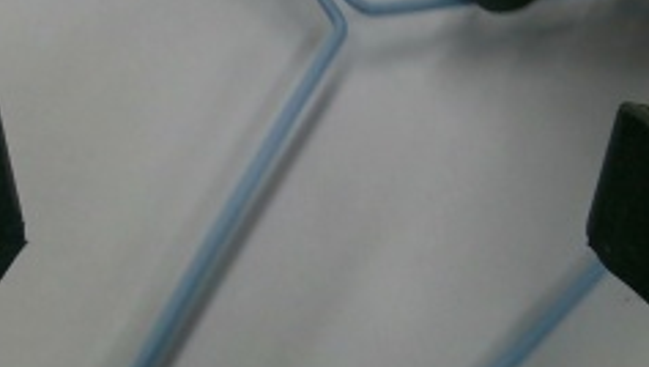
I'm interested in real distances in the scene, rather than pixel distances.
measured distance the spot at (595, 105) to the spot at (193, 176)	137 millimeters.
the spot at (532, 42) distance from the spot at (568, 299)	92 millimeters.
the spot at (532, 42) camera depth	215 millimeters.
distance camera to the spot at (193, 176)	168 millimeters.
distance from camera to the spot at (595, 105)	208 millimeters.
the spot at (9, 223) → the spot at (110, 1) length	126 millimeters.
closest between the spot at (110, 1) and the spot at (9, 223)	The spot at (9, 223).
